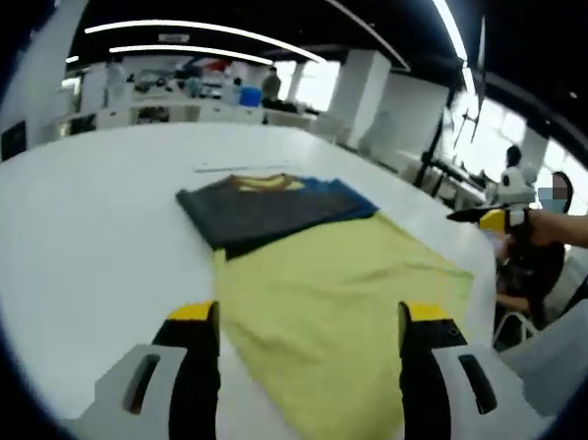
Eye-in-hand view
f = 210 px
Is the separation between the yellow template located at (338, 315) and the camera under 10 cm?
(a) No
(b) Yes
(a)
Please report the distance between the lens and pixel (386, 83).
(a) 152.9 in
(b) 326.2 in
(a)
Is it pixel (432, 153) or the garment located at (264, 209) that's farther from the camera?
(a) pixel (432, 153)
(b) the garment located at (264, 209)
(a)
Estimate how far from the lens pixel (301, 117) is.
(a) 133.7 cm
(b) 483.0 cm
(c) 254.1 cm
(c)
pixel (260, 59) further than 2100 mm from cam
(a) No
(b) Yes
(b)
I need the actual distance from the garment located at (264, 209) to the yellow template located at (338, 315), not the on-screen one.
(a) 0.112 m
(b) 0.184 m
(b)
